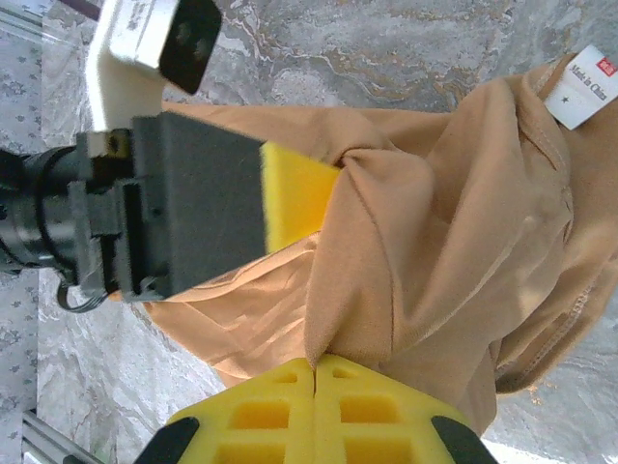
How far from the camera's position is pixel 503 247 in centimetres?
13.4

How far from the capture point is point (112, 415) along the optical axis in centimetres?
47.0

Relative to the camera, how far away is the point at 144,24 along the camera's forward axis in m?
0.148

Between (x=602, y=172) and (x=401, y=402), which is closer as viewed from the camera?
(x=401, y=402)

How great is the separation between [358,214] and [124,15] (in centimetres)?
12.3

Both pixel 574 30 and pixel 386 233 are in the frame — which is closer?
pixel 386 233

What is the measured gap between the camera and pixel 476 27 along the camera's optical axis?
21.5 centimetres

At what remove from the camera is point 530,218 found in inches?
5.95

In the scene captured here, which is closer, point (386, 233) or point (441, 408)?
point (441, 408)

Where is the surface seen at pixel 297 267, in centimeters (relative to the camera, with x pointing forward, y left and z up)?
(25.7, 0.8, -2.4)

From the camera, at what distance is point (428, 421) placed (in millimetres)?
61

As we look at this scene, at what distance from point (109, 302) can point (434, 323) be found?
479 mm

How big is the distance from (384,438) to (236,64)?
35.0 centimetres

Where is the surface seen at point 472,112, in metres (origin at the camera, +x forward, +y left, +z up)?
(0.181, -0.078, 0.058)

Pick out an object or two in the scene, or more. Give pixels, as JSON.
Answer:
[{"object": "shirt", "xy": [435, 242]}]

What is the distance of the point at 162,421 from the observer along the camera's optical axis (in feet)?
1.317

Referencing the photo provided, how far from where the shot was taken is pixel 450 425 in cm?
6.0

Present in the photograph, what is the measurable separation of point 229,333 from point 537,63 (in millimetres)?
259
